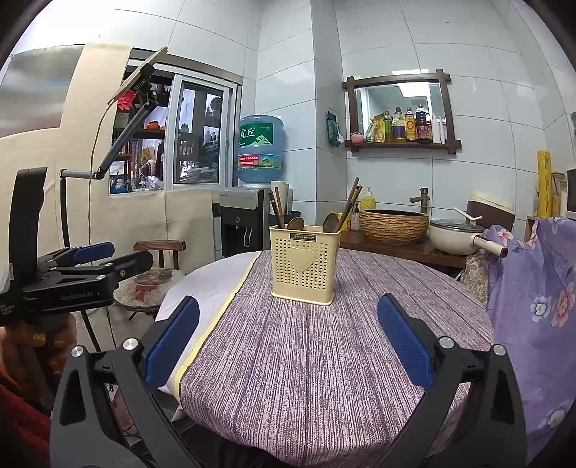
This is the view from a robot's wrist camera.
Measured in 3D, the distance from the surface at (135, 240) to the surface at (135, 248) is 0.095 m.
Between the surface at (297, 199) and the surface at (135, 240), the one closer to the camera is the surface at (135, 240).
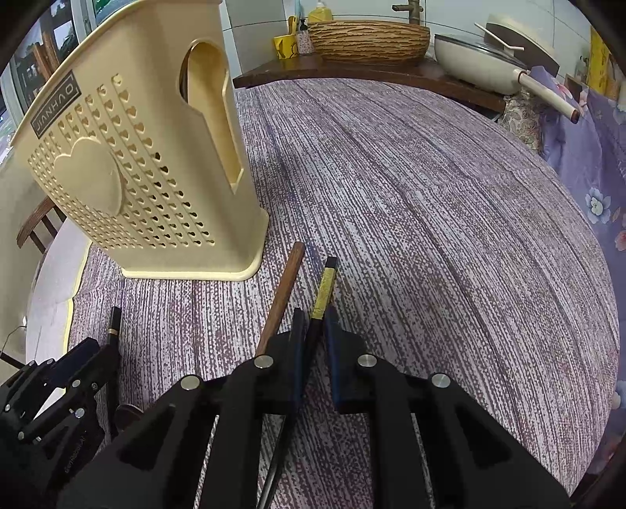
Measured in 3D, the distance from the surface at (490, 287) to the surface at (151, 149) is 0.195 m.
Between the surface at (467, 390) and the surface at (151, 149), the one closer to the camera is the surface at (151, 149).
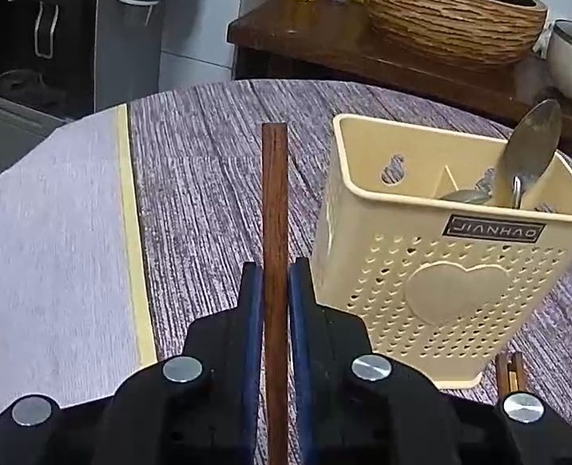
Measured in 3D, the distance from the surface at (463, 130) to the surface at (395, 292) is 0.445 m.
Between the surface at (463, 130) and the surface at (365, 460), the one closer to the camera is the surface at (365, 460).
